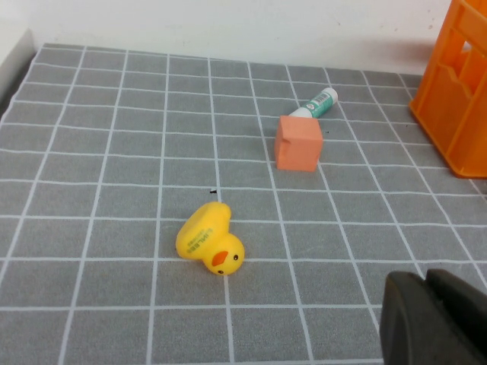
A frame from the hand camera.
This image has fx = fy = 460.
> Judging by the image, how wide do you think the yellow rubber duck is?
Approx. 1.8 inches.
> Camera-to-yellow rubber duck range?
Approx. 12.5 inches.
